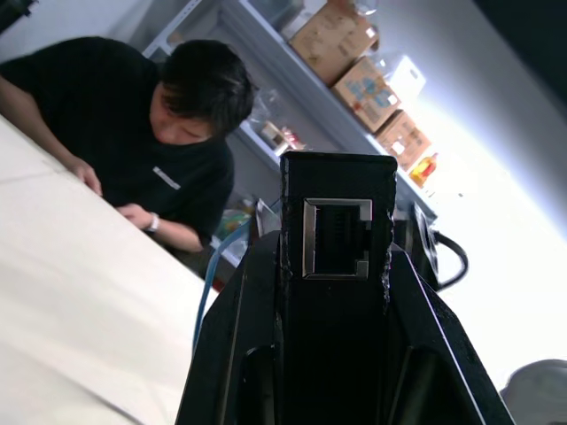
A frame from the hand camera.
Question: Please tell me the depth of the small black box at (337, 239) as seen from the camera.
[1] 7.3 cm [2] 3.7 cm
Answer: 1

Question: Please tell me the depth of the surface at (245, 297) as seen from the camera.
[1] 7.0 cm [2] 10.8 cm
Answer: 1

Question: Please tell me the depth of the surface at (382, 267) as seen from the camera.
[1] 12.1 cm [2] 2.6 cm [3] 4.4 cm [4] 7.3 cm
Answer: 4

